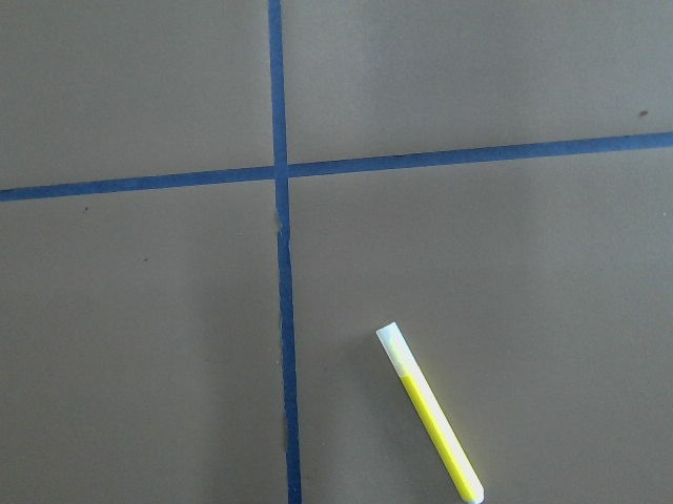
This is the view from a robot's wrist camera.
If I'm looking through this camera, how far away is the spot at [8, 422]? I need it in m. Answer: ~0.383 meters
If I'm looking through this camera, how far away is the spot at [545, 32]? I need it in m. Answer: ~0.352 meters
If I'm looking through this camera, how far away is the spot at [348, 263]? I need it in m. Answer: ~0.359 meters
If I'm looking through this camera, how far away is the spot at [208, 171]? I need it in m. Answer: ~0.375 meters
